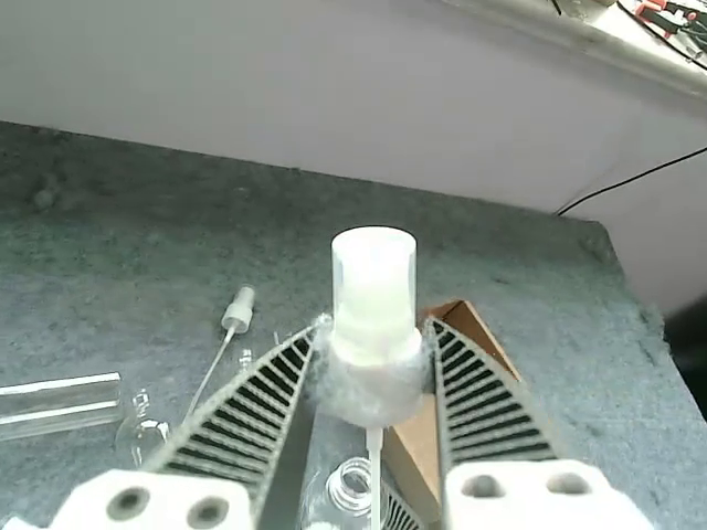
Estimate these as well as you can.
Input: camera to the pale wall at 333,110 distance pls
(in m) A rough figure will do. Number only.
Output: 0.52
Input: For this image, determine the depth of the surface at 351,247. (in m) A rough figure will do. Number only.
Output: 0.11
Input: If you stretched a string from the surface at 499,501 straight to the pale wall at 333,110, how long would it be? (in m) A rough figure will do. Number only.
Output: 0.49
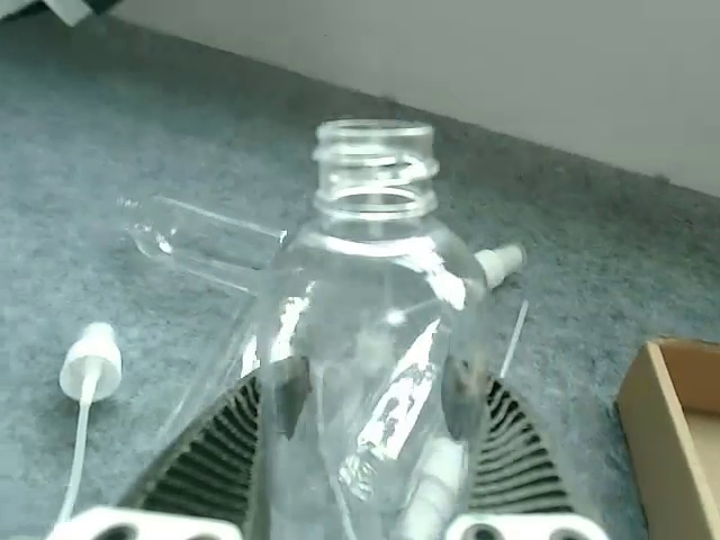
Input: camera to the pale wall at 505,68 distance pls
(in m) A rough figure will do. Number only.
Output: 0.43
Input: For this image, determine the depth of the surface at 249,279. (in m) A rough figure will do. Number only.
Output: 0.30
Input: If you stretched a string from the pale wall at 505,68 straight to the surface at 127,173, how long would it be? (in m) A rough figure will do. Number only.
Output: 0.31
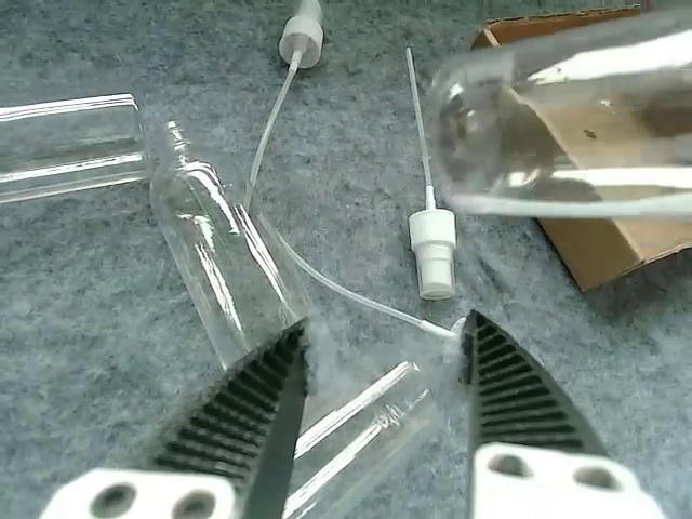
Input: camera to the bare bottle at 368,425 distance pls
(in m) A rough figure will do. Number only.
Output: 0.21
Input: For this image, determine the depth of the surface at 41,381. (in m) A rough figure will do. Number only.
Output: 0.18
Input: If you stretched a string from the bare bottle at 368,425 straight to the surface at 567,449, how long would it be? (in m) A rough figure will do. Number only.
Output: 0.13
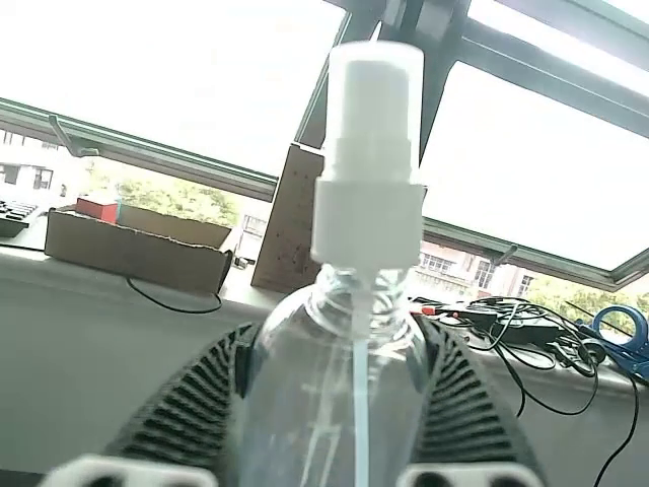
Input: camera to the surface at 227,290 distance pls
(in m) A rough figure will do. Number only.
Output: 0.53
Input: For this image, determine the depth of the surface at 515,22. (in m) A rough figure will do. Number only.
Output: 0.62
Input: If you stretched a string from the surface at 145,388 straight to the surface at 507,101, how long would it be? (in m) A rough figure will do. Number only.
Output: 0.66
